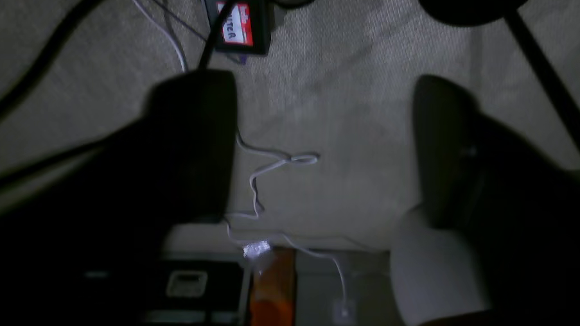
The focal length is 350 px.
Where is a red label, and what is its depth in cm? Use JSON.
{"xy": [237, 35], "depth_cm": 63.0}
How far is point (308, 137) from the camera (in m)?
0.925
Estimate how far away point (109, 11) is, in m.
0.673
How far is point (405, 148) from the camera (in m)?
0.956
